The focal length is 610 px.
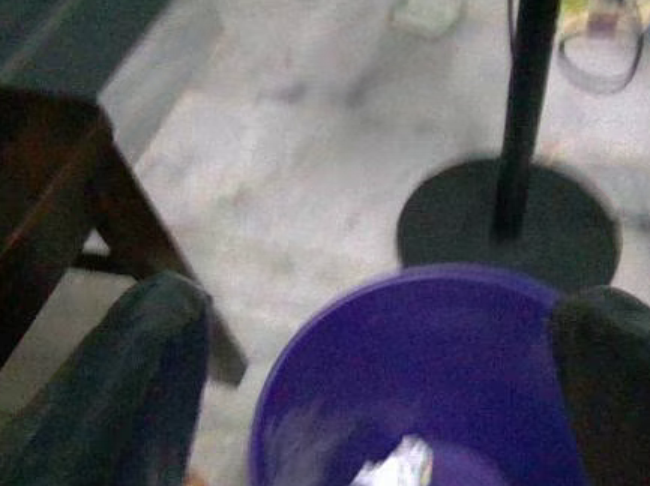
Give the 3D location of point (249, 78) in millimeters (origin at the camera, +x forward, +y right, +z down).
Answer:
(1097, -132, -288)

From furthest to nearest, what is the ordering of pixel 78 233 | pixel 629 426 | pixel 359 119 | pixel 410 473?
pixel 359 119 → pixel 410 473 → pixel 78 233 → pixel 629 426

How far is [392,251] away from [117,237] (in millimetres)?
438

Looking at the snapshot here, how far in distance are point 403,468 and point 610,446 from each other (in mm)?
584

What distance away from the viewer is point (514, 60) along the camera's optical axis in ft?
2.047

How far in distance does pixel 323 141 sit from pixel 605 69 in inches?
18.40

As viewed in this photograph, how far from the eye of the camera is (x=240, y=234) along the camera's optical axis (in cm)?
90.0

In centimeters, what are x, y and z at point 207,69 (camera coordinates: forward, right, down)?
(112.7, -21.1, -31.1)

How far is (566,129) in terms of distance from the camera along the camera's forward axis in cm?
92.6

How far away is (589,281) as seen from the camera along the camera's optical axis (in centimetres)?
75.9

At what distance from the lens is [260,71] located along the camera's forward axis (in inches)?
43.50

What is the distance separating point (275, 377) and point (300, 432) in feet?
0.273

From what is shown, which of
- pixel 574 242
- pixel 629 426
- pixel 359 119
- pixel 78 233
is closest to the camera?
pixel 629 426

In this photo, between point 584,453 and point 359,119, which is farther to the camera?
point 359,119

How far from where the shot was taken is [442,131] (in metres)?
0.960

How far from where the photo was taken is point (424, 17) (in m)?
1.129

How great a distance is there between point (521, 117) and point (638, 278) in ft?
0.925

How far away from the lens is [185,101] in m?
1.085

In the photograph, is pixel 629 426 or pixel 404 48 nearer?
pixel 629 426

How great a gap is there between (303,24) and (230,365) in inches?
27.93

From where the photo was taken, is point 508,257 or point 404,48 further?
point 404,48

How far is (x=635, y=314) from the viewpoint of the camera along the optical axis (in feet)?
0.266

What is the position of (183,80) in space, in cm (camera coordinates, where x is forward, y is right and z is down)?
(111.9, -25.3, -29.1)
